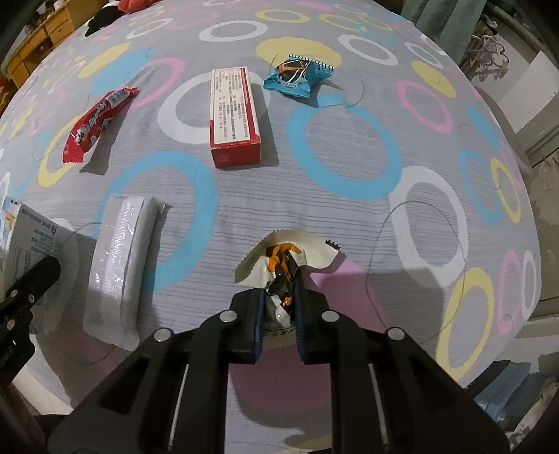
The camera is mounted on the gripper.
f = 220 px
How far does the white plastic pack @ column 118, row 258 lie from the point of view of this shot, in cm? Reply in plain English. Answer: Relative to the camera, the white plastic pack @ column 118, row 258 sits at a depth of 10.2 cm.
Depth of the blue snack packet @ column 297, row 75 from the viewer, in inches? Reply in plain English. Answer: The blue snack packet @ column 297, row 75 sits 6.2 in from the camera.
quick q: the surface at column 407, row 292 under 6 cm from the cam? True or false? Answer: false
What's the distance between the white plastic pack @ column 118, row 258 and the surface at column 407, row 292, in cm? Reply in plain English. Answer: The distance of the white plastic pack @ column 118, row 258 from the surface at column 407, row 292 is about 19.2 cm.
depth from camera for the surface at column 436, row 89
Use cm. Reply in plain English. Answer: The surface at column 436, row 89 lies at roughly 23.3 cm from the camera.
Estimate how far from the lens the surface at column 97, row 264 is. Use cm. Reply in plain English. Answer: From the lens, the surface at column 97, row 264 is about 10.0 cm away.
